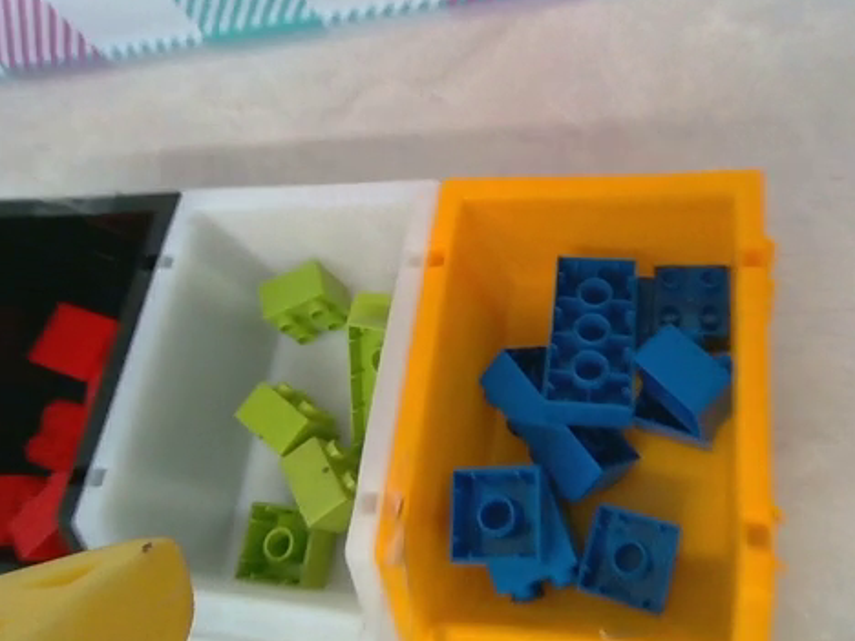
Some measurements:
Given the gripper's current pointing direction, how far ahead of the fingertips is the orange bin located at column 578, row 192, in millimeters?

around 185 mm

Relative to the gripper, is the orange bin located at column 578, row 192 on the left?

no

